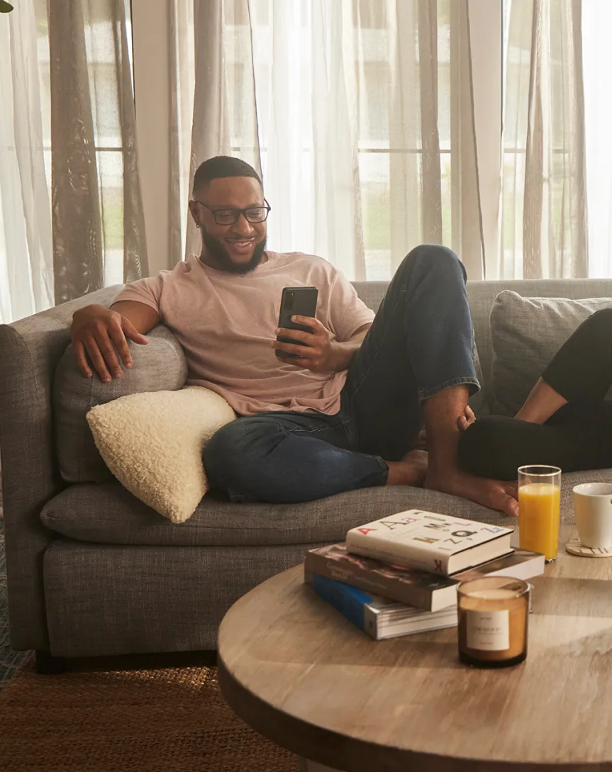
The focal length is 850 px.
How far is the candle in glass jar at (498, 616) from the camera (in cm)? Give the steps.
Edge pixels: (493, 576), (493, 667)
True size ≈ 9.1 cm
Size in pixels = 667 - 576 = 91 px
Depth = focal length · true size / size in pixels = 850 · 9.1 / 91 = 85.0 cm
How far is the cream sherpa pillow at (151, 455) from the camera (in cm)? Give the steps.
Edge pixels: (86, 418), (235, 418)
True size ≈ 28.8 cm
Size in pixels = 235 - 86 = 149 px
Depth = focal length · true size / size in pixels = 850 · 28.8 / 149 = 164.3 cm
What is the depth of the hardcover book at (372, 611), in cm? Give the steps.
Edge pixels: (305, 580), (457, 612)
True size ≈ 17.2 cm
Size in pixels = √((457 - 305)² + (612 - 580)²) = 155 px
Depth = focal length · true size / size in pixels = 850 · 17.2 / 155 = 94.3 cm
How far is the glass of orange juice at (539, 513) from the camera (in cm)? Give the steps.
Edge pixels: (546, 465), (546, 562)
True size ≈ 13.3 cm
Size in pixels = 562 - 465 = 97 px
Depth = focal length · true size / size in pixels = 850 · 13.3 / 97 = 116.5 cm
